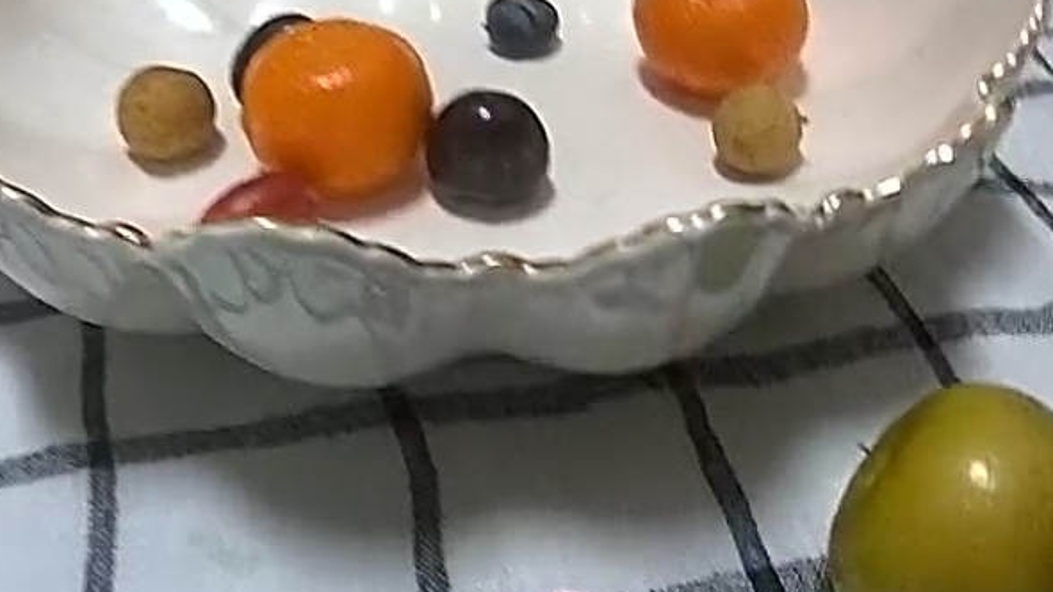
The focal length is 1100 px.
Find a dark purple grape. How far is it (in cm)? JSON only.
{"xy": [489, 152], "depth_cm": 23.7}
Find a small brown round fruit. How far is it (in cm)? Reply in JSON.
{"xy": [161, 104], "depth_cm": 25.5}
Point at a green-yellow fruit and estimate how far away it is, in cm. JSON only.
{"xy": [973, 539], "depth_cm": 14.2}
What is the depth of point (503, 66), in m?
0.29
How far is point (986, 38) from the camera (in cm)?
20.8
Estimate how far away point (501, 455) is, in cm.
20.8
